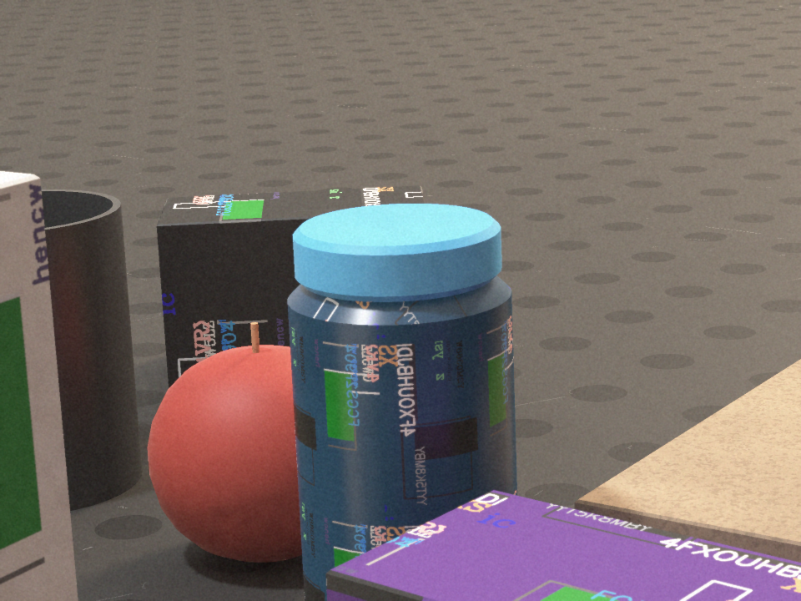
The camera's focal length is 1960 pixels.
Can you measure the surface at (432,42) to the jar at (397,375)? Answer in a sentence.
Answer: My estimate is 1542 millimetres.
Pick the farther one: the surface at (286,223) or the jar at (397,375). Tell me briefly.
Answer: Looks like the surface at (286,223).
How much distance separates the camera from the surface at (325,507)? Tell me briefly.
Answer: About 529 millimetres from the camera.
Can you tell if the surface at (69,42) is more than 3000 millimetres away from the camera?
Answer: No.
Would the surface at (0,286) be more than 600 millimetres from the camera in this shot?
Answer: No.
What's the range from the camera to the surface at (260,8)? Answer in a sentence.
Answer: The camera is 2409 millimetres from the surface at (260,8).
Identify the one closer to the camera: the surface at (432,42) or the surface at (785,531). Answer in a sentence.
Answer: The surface at (785,531) is nearer.
